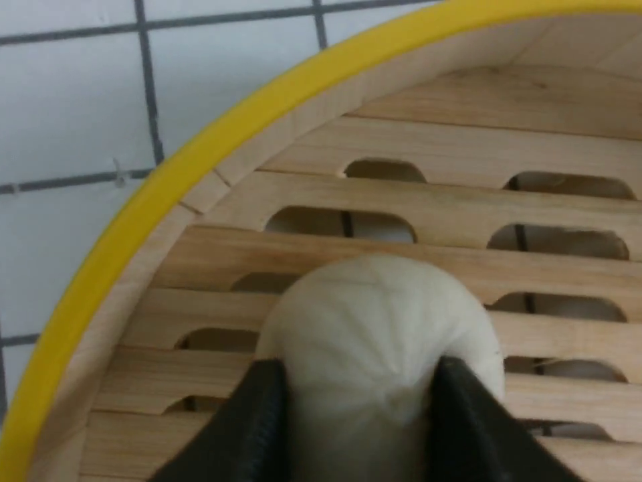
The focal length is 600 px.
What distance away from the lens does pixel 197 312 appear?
0.137 metres

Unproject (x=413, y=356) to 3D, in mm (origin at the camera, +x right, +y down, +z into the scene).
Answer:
(16, 20, 106)

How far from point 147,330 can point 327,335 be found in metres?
0.050

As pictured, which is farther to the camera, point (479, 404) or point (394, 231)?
point (394, 231)

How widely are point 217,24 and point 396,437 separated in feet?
0.413

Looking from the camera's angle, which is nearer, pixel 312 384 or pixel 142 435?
pixel 312 384

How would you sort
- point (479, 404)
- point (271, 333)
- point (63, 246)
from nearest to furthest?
point (479, 404) < point (271, 333) < point (63, 246)

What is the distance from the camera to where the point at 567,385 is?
0.480 feet

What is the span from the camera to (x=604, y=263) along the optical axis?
5.96 inches

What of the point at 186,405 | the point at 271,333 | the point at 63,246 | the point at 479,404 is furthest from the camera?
the point at 63,246

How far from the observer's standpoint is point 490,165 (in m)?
0.148

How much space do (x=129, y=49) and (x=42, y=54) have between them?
0.077 ft

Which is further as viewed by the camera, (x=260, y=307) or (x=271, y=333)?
(x=260, y=307)

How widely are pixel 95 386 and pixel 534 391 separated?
0.101 meters

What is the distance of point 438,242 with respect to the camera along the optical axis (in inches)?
5.76

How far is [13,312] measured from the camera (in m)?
0.165

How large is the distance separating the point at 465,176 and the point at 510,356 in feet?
0.149

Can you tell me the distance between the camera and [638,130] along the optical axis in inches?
6.02

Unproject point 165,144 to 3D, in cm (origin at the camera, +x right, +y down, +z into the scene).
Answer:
(-4.3, -2.7, 17.0)

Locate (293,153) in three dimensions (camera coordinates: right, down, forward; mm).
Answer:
(-6, -21, 143)

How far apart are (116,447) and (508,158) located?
114 millimetres

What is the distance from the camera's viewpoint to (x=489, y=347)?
0.387 ft

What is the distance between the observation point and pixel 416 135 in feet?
0.479
